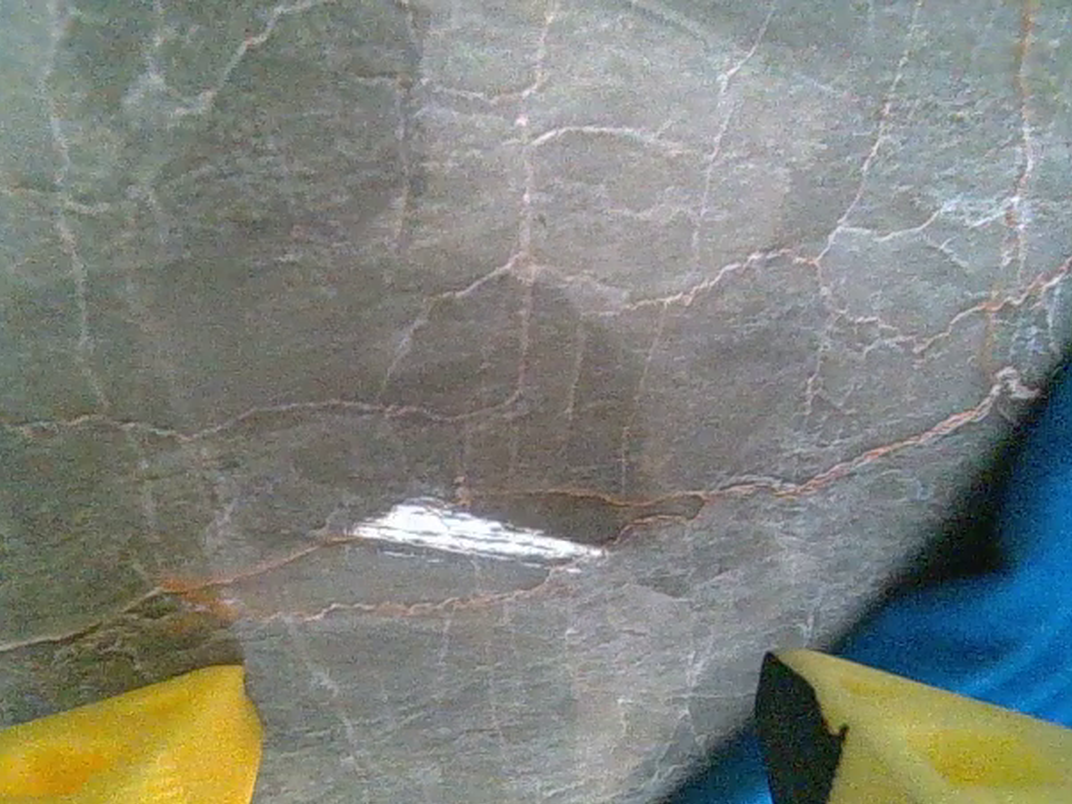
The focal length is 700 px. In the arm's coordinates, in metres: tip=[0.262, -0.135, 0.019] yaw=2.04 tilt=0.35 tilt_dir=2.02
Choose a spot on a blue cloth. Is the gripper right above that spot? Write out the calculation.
Blue cloth: pixel (992, 635)
Going straight down, the gripper lands at: (488, 644)
Offset right in the image ≈ 0.085 m
Offset up in the image ≈ -0.014 m
Image right, in the arm's axes = (cos(yaw), sin(yaw)) = (cos(2.04), sin(2.04)) = (-0.452, 0.892)
Image up, in the arm's axes = (-sin(yaw), cos(yaw)) = (-0.892, -0.452)
Move = offset right × image right + offset up × image up = 0.085 × (-0.452, 0.892) + (-0.014) × (-0.892, -0.452) = (-0.026, 0.082) m
Goal = tip + move = (0.262, -0.135) + (-0.026, 0.082) = (0.236, -0.053) m
Distance to move = √((-0.026)² + 0.082²) = 0.086 m
Lined up (within 0.02 m)? 0.086 ≥ 0.02, so no
